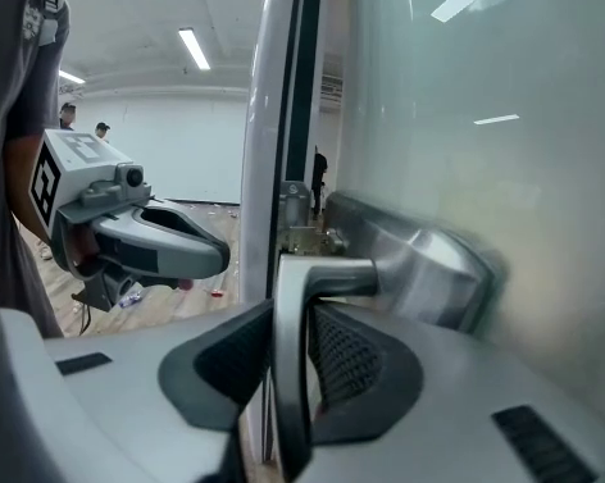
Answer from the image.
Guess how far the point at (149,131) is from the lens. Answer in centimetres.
It's roughly 369.2cm from the lens.
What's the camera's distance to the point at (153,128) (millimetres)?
Depth: 3688mm.
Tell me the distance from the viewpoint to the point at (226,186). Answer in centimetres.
Roughly 474.3cm from the viewpoint.
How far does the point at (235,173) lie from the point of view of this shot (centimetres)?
Roughly 462.4cm.
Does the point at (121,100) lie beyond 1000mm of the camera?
yes
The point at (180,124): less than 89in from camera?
no
